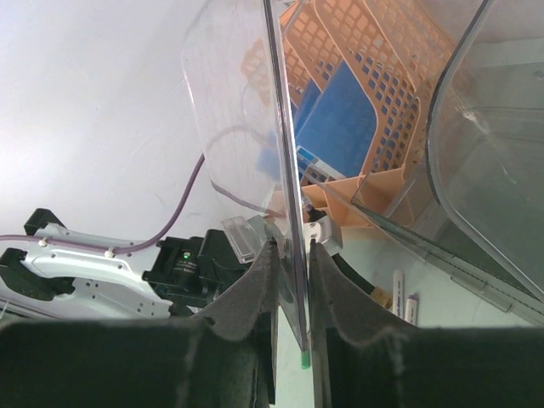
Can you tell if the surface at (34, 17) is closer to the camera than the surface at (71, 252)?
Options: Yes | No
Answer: No
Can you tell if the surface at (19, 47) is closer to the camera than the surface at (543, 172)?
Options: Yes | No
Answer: No
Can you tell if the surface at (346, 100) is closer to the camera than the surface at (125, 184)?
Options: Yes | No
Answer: Yes
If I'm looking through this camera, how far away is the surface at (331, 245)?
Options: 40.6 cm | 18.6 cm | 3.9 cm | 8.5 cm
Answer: 40.6 cm
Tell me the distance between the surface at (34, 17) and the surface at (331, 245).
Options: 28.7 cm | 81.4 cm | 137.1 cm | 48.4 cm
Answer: 81.4 cm
